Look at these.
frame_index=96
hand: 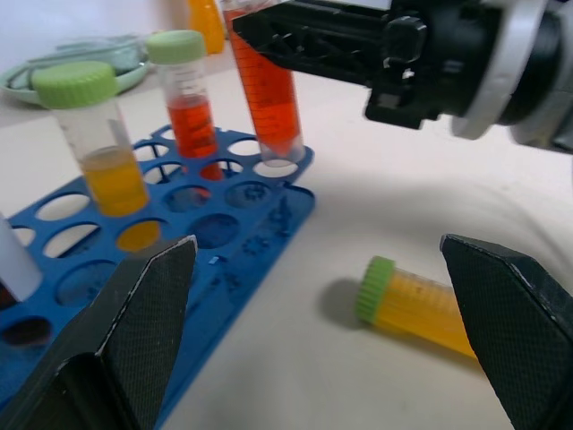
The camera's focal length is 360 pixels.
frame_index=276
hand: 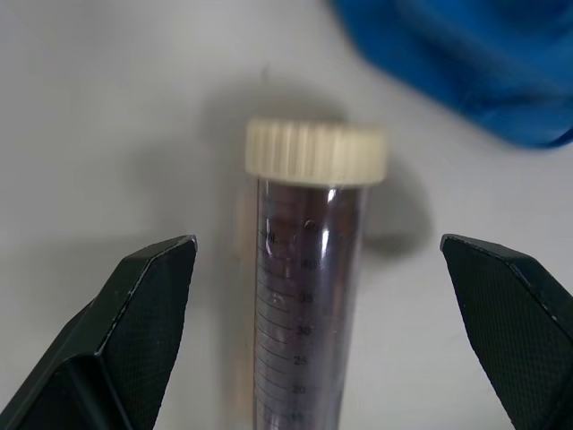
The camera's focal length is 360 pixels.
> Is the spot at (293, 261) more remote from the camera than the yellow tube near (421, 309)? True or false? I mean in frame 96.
true
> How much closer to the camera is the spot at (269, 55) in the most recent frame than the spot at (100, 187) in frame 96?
90 millimetres
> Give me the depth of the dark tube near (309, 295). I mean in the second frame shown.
83 millimetres
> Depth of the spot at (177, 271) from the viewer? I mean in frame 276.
85 millimetres
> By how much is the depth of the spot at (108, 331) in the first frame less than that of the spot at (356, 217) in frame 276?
26 millimetres
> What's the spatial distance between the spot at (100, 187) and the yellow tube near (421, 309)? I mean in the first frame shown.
171 millimetres
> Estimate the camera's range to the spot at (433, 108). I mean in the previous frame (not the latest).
155 millimetres
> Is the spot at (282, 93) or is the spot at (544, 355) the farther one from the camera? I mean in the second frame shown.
the spot at (282, 93)
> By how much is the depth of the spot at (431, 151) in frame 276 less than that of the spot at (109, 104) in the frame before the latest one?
64 millimetres
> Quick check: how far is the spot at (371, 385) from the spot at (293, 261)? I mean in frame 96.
87 millimetres
